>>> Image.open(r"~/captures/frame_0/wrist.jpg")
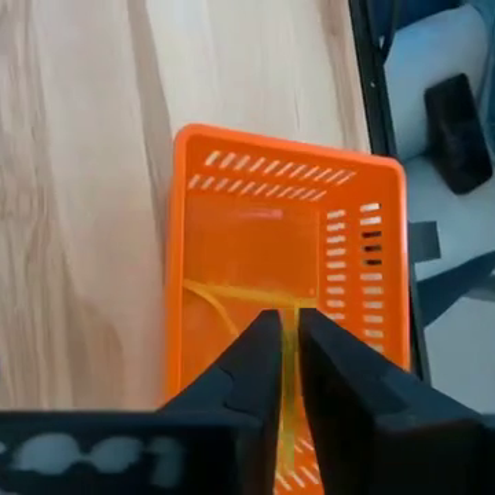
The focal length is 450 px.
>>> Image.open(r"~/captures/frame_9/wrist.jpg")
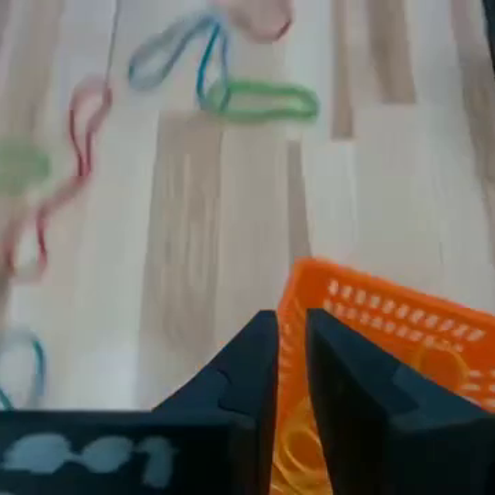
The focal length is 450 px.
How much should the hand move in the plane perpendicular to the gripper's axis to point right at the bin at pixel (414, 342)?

76 mm right, 71 mm down.

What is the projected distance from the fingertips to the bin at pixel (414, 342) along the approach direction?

110 mm.

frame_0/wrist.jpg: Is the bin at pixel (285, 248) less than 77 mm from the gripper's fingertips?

No.

